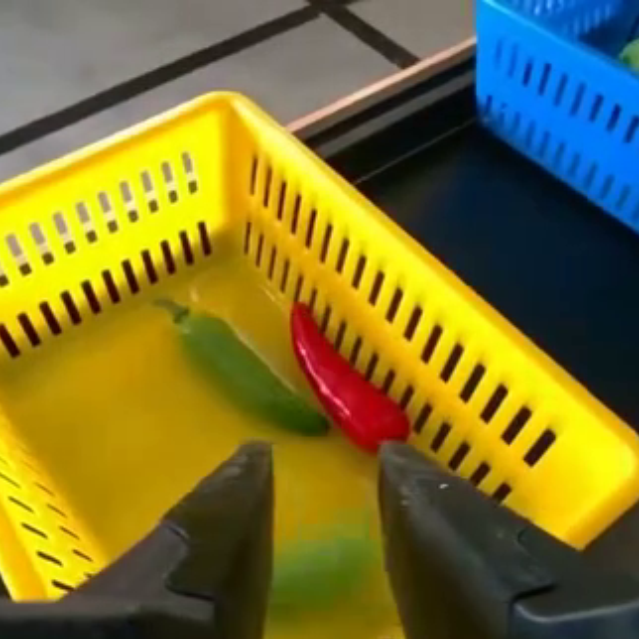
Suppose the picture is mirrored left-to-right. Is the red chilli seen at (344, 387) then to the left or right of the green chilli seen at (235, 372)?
Left

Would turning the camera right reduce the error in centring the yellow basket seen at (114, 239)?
No

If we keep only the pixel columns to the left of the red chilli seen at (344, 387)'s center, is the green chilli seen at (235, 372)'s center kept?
Yes

